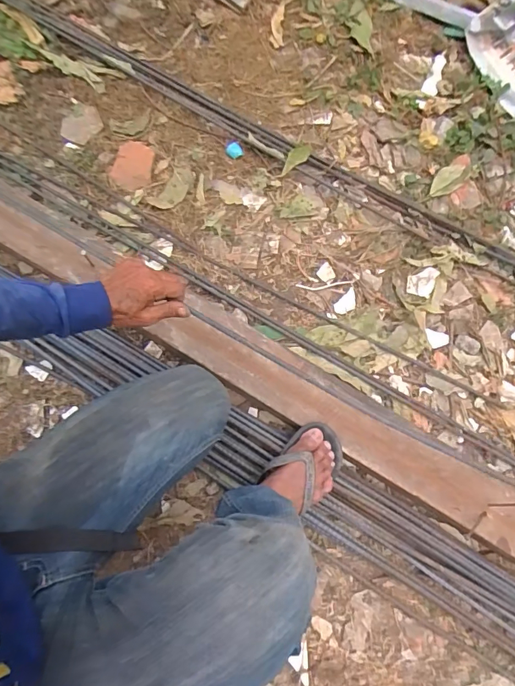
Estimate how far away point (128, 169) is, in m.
0.97
